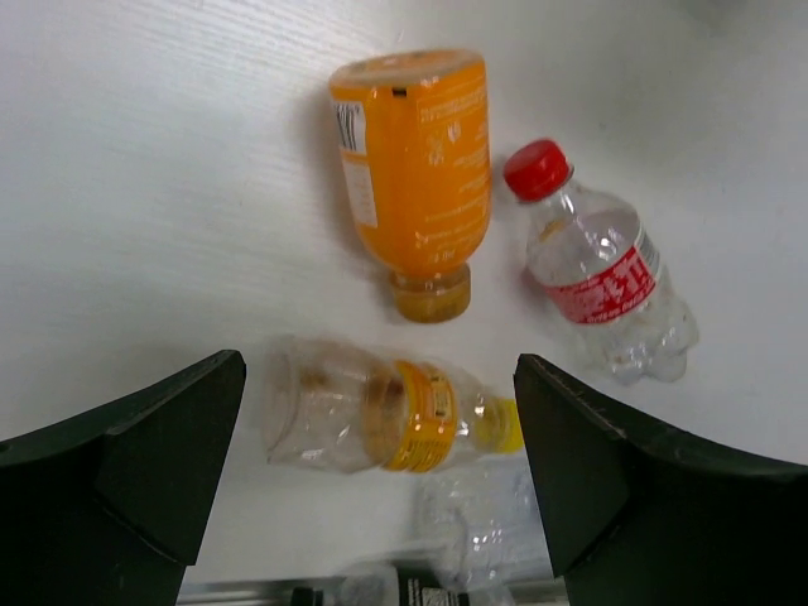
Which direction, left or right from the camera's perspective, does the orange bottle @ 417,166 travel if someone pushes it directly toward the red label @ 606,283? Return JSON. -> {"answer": "right"}
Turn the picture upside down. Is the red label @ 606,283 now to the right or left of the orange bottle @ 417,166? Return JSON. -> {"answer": "left"}
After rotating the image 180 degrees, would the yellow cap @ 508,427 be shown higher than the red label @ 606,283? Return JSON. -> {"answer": "yes"}
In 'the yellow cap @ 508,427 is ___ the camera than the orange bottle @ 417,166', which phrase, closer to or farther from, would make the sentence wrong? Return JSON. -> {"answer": "closer to"}
